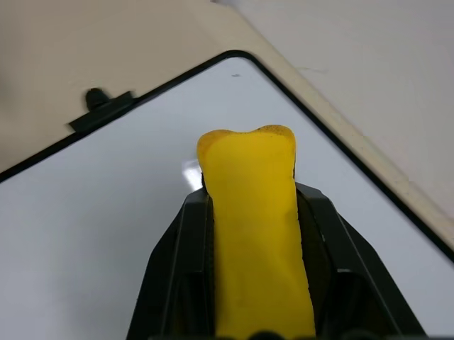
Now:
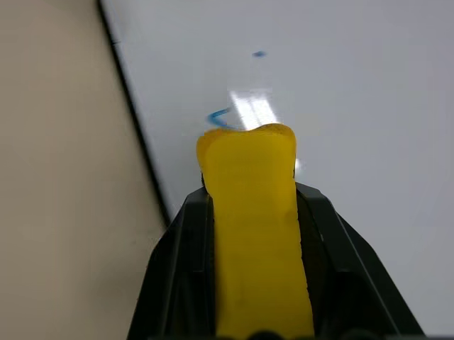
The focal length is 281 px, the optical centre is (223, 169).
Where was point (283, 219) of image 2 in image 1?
moved
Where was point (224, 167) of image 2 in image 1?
moved
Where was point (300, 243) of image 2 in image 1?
on the gripper
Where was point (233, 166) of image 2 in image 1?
moved
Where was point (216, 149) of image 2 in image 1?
moved
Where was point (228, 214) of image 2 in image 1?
moved
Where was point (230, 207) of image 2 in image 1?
moved
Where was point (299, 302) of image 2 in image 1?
moved
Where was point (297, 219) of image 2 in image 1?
on the gripper
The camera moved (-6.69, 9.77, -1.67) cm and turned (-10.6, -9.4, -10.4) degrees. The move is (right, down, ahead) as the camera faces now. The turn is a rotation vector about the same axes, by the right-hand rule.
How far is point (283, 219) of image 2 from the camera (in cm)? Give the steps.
Same point in image 1: it moved, so can't triangulate
Depth by eye ~ 7.9 cm
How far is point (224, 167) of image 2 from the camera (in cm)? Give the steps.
Same point in image 1: it moved, so can't triangulate
Depth by eye ~ 8.7 cm
